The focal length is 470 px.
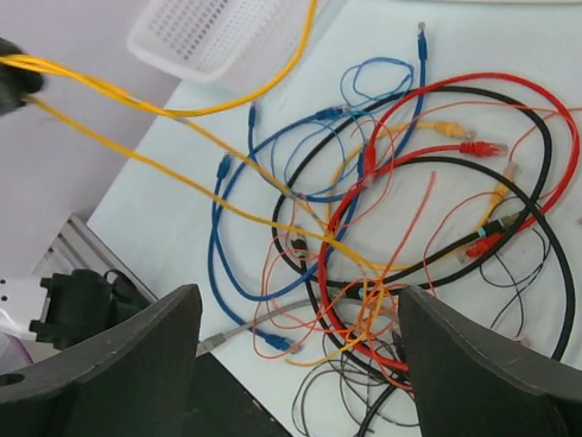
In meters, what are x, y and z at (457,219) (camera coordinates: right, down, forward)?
(0.162, 0.001, 0.448)

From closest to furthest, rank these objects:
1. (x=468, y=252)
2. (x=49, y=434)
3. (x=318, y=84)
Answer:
(x=49, y=434) < (x=468, y=252) < (x=318, y=84)

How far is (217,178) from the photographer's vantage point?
2.099 ft

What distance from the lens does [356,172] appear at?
0.53 m

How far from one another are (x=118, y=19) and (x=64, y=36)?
0.09 metres

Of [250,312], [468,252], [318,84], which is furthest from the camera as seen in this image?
[318,84]

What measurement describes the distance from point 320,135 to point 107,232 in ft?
1.26

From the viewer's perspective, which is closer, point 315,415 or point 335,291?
point 315,415

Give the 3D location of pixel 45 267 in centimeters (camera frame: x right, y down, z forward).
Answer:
(-41.8, 8.5, 79.3)

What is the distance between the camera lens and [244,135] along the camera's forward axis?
65.7 centimetres

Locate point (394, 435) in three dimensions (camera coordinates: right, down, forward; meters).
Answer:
(0.092, 0.193, 0.401)

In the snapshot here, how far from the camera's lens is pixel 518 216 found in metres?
0.40

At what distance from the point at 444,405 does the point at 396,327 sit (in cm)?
34.7

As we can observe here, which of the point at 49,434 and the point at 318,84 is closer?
the point at 49,434

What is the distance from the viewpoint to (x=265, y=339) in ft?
1.65

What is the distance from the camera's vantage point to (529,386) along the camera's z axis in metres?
0.07

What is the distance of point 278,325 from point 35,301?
0.26 metres

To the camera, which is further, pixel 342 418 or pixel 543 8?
pixel 543 8

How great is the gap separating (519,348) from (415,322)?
38 mm

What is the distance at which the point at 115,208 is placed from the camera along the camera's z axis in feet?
2.48

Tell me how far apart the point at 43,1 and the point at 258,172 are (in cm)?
39.3

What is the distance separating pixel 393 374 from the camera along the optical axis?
16.05 inches

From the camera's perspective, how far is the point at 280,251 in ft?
1.74
